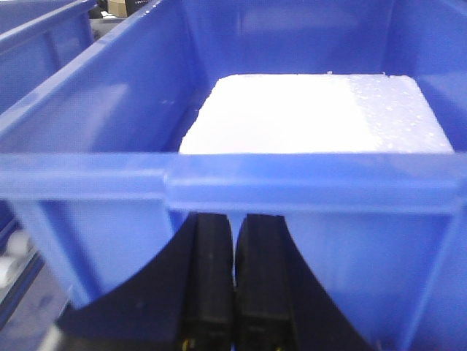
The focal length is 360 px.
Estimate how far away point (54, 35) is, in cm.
48.8
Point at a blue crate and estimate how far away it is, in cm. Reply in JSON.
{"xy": [306, 183], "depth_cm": 14.8}
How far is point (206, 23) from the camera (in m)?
0.571
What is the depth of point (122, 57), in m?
0.341
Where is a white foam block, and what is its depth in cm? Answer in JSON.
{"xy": [314, 114], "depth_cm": 38.4}
